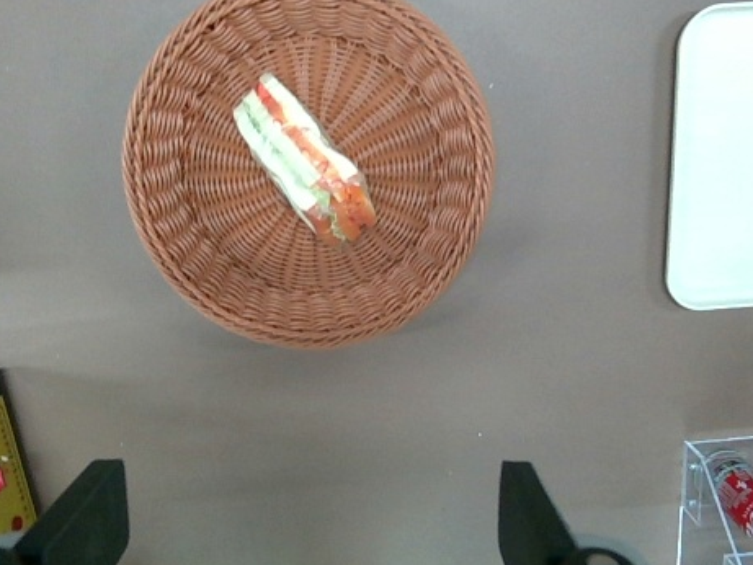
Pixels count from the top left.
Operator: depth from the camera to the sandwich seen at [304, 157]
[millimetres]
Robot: 449 millimetres
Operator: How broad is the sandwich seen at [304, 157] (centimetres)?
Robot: 4.9 centimetres
